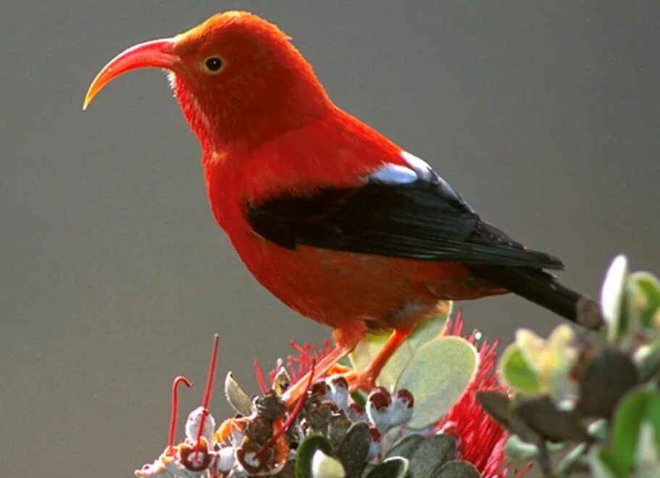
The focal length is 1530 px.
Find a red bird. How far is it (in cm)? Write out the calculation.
Position in the image: (327, 193)
Endpoints: (139, 44), (574, 319)
Size in pixels = sqrt((574 - 139)**2 + (319 - 44)**2) = 515 px
Actual size ~ 12.5 cm
Depth = focal length * actual size / size in pixels = 1530 * 12.5 / 515 = 37.1 cm
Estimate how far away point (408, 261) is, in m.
0.366
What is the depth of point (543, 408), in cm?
22.9
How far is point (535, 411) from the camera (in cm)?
23.0
